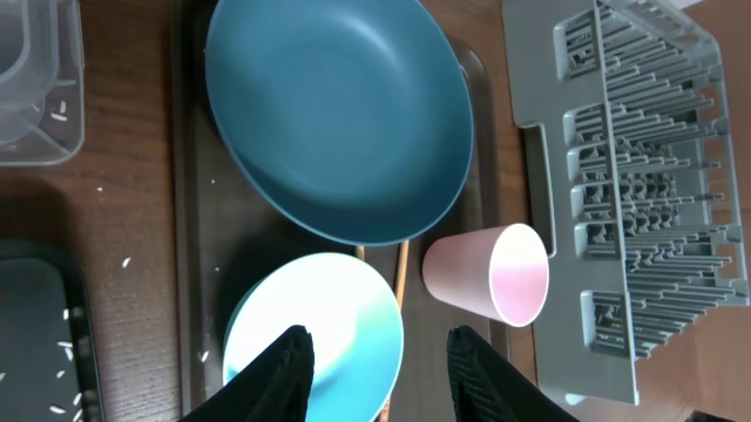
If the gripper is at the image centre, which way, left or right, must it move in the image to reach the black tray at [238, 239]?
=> left
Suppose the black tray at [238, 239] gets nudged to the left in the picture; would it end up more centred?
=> no
